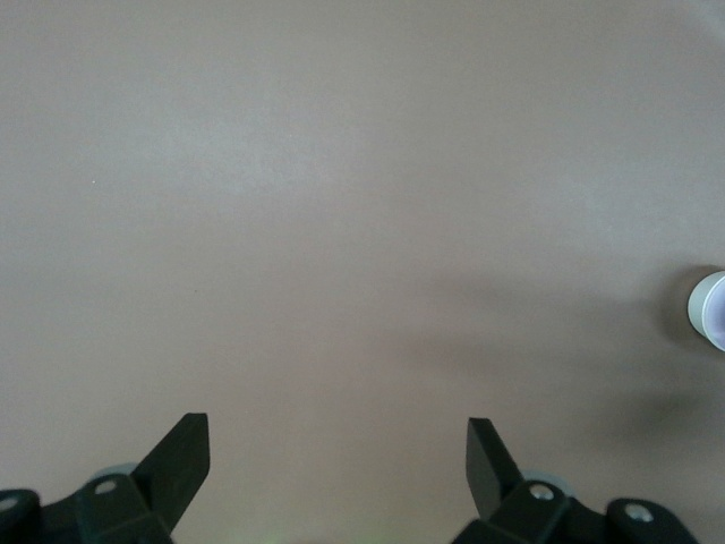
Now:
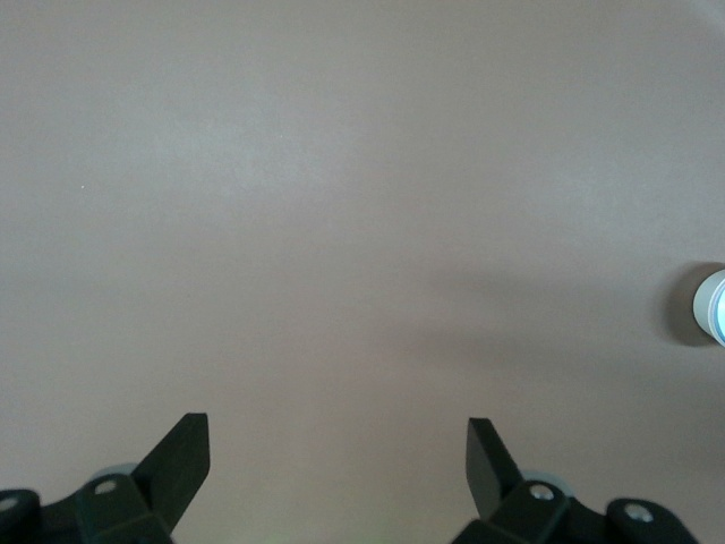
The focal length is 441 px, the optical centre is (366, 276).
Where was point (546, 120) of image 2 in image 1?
[550, 125]
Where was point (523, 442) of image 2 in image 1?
[524, 441]
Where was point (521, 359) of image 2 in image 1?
[523, 359]
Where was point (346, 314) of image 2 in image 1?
[350, 312]
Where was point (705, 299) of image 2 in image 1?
[699, 301]
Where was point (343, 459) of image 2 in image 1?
[345, 456]
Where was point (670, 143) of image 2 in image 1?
[670, 149]
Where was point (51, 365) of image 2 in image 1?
[56, 359]
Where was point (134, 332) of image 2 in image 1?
[139, 327]
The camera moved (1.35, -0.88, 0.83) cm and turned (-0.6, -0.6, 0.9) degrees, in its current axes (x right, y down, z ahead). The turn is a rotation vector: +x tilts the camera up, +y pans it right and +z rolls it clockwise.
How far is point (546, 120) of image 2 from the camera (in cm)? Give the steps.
Same point in image 1: (550, 125)
Lens distortion: small
Without the rotation = (550, 125) rotated by (0.6, 0.6, -0.9) degrees = (554, 116)
Disparity in x = 554 - 546 = 8 px, too small to triangulate
Depth by eye ≈ 58.0 cm
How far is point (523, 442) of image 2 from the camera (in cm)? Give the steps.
Same point in image 1: (524, 441)
Lens distortion: small
Without the rotation = (524, 441) rotated by (0.6, 0.6, -0.9) degrees = (531, 434)
Disparity in x = 531 - 523 = 8 px, too small to triangulate
Depth by eye ≈ 64.5 cm
